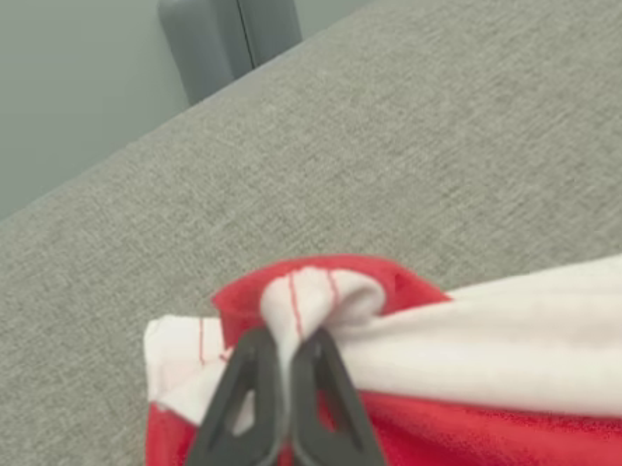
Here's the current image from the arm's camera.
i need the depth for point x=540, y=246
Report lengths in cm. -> 15.4cm
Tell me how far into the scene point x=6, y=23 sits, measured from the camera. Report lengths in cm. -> 43.5cm
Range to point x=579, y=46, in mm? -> 207mm
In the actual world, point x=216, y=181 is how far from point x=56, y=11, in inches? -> 12.7in
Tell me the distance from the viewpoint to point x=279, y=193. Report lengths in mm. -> 183mm
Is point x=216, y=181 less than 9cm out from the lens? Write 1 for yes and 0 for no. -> 0
